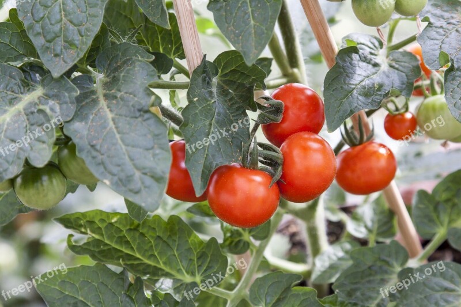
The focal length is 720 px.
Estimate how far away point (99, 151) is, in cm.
33.1
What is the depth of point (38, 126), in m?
0.345
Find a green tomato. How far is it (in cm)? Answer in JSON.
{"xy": [40, 186], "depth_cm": 35.8}
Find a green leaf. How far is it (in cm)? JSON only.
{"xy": [148, 248], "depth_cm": 43.2}
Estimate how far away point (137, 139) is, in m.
0.331
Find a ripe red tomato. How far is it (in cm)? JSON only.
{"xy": [242, 196], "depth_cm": 36.0}
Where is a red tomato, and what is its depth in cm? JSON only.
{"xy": [306, 167], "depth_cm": 36.5}
